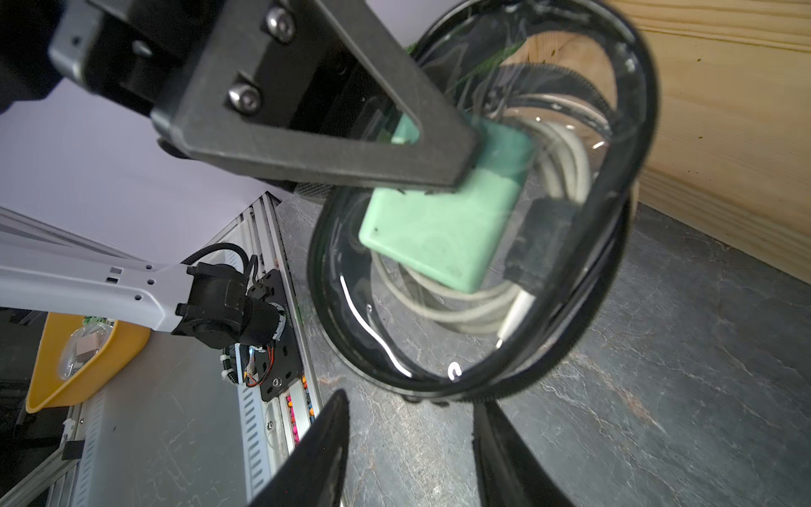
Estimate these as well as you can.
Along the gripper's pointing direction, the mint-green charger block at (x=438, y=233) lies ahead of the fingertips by 0.012 meters.
